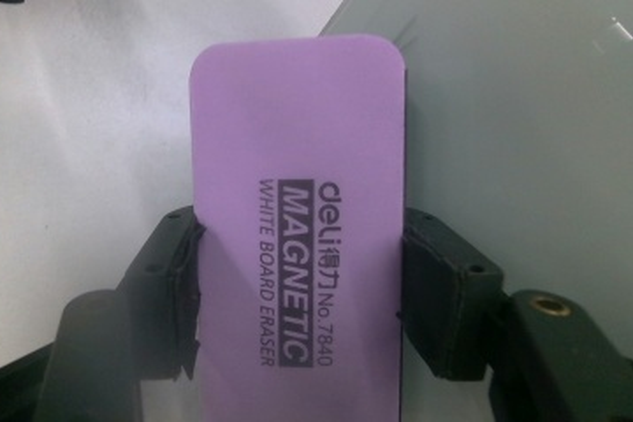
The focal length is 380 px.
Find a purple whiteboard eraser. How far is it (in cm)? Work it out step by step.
Location: (299, 99)
Opposite edges: (206, 228), (401, 228)
Apparent span = 401 − 206 = 195 px
True span ≈ 4.1 cm
Distance from the camera = focal length × true span / apparent span = 380 × 4.1 / 195 = 8.0 cm
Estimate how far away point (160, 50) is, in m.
0.20
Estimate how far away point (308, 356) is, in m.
0.08
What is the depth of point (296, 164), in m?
0.08
